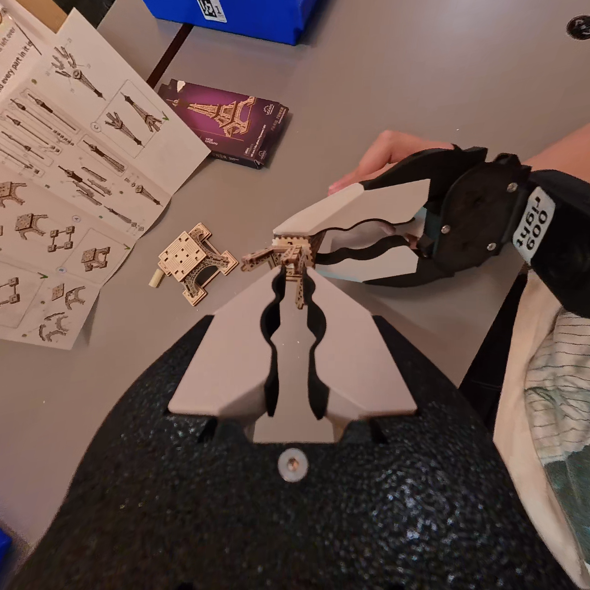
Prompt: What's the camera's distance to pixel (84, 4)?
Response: 1495 mm

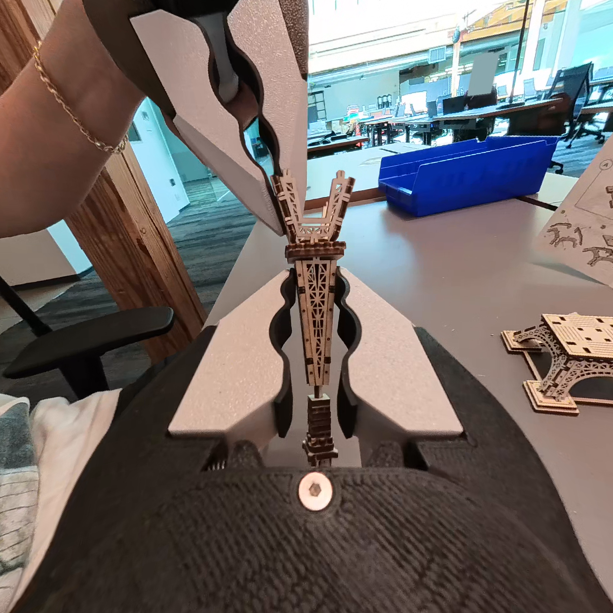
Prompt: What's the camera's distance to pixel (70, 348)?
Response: 445 mm

